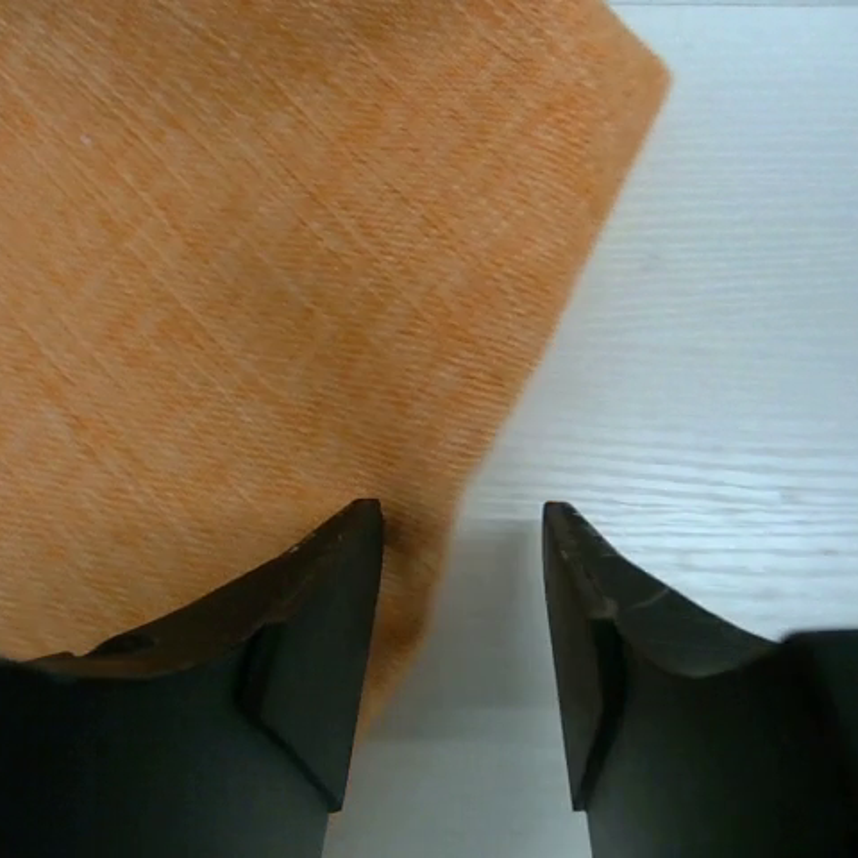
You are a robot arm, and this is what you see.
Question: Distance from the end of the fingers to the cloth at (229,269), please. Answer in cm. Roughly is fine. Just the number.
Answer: 8

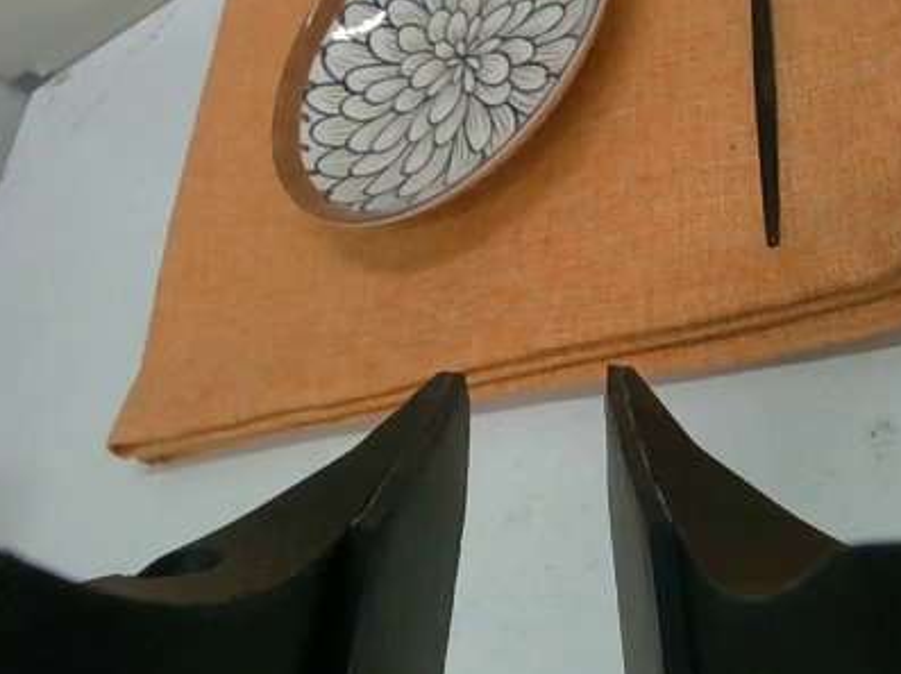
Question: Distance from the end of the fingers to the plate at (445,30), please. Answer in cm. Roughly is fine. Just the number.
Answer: 34

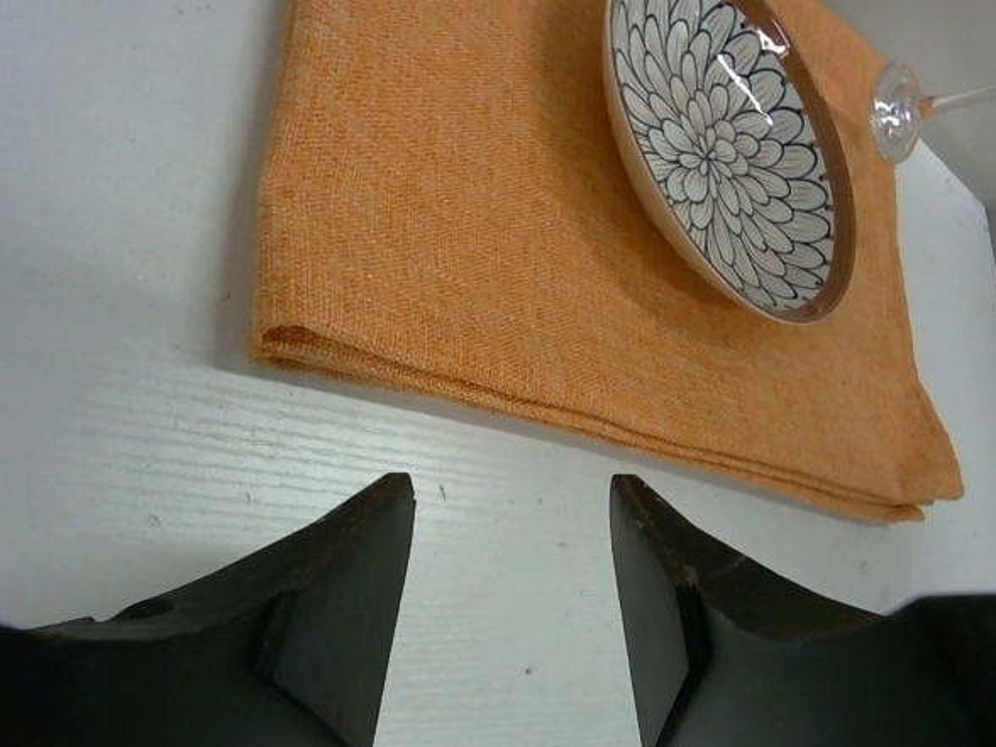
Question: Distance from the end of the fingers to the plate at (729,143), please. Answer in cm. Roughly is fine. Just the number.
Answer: 30

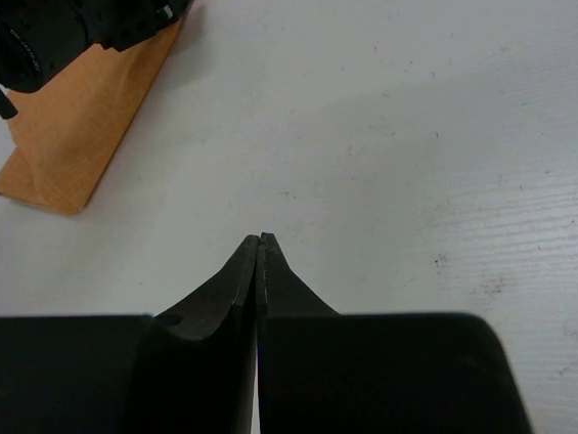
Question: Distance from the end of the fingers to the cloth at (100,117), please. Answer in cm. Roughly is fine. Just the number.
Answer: 35

